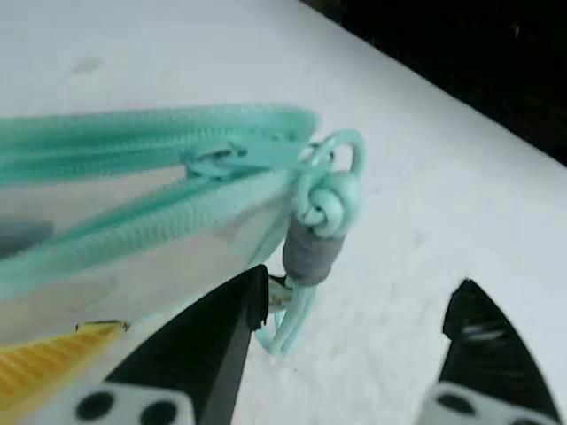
Question: Give me the range from the camera to pixel (x=407, y=91). Round it. Answer in a sentence.
Answer: I'd say 16 in.

Question: how far away is pixel (x=442, y=215) from the camera in this shot
Round it. Tell me briefly.
Answer: Maybe 14 in.

Question: Which is nearer to us in this shot, pixel (x=277, y=33) or pixel (x=10, y=330)? Answer in a sentence.
Answer: It looks like pixel (x=10, y=330) is nearer.

Question: Checking: how far is pixel (x=335, y=356) from my camera right now? Round it. Tell me briefly.
Answer: 11 in or so.

